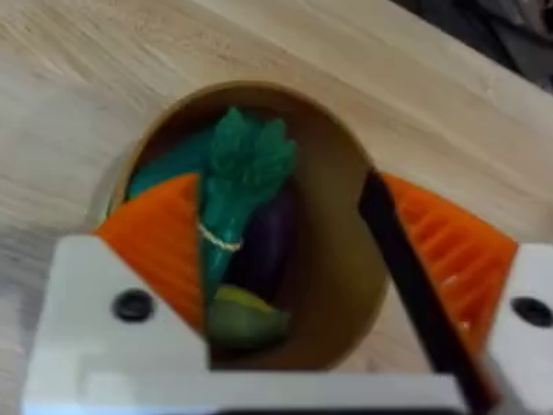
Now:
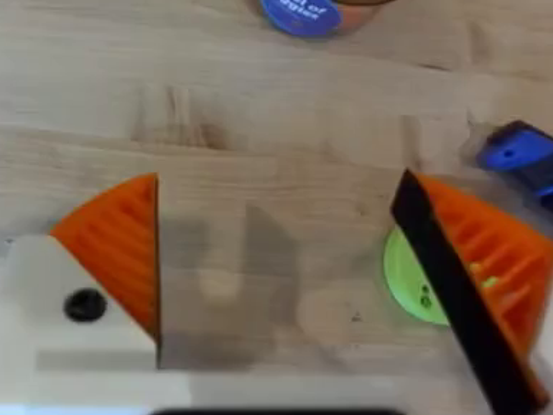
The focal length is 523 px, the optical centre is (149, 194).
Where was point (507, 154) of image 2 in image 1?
out of view
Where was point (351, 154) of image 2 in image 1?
out of view
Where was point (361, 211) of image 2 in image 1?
out of view
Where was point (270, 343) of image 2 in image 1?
out of view
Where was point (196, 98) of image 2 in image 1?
out of view
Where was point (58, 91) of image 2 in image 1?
out of view
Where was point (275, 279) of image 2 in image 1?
out of view
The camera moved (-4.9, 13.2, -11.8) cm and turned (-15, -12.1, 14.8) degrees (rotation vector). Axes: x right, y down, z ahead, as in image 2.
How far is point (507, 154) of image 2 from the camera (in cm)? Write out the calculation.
In image 1: out of view, so can't triangulate
Estimated depth ≈ 41.3 cm
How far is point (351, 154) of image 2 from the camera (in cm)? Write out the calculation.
In image 1: out of view, so can't triangulate
Estimated depth ≈ 42.5 cm
